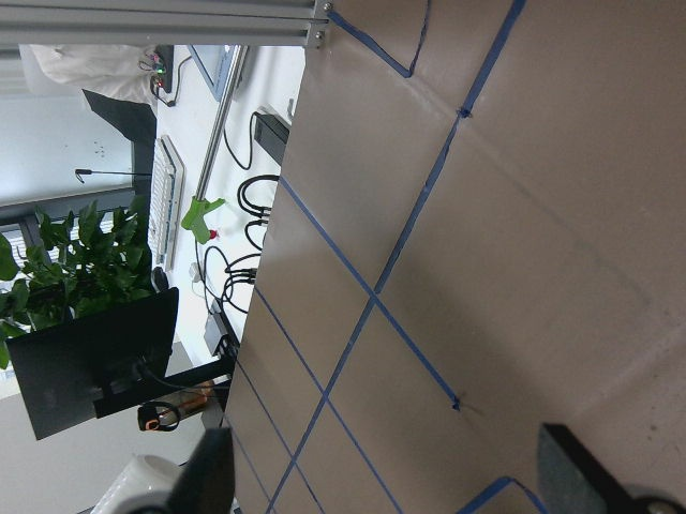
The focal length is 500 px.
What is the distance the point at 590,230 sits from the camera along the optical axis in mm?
371

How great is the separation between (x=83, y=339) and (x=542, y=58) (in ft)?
3.074

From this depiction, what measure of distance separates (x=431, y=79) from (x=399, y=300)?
24.0 cm

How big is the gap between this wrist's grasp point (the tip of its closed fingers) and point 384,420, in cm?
51.3

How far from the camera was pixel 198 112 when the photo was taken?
3.474ft

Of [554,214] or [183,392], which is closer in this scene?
[554,214]

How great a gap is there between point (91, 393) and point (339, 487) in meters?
0.642

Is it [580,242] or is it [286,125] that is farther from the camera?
[286,125]

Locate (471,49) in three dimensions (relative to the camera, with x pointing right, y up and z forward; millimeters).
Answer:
(102, 171, 414)

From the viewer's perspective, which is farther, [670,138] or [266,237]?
[266,237]

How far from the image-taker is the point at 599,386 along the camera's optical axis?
1.290 feet

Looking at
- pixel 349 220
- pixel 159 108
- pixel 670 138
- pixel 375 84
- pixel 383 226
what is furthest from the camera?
pixel 159 108

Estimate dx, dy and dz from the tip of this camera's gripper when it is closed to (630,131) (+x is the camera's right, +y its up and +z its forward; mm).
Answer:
(179, 143, 173)

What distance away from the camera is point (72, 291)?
8.690ft

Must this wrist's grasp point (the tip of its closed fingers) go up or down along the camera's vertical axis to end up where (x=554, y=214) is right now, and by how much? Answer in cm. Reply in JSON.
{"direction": "up", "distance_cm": 9.1}

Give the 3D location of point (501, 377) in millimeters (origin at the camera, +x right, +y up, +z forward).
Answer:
(145, -118, 471)

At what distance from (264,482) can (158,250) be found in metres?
0.755

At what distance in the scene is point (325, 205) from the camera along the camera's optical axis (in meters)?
0.637

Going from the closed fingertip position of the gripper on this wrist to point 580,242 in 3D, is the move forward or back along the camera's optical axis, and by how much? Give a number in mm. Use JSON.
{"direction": "forward", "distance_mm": 219}

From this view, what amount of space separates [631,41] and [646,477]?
31.9cm

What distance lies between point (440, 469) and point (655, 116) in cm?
44.0

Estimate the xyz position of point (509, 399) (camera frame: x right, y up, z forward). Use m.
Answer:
(0.152, -0.138, 0.470)

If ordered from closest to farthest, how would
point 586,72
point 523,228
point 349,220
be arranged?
point 586,72 < point 523,228 < point 349,220

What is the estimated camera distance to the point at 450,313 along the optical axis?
0.504 metres

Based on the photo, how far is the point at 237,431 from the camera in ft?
3.777

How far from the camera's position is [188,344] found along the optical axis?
5.021ft

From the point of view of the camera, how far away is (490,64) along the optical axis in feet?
1.323
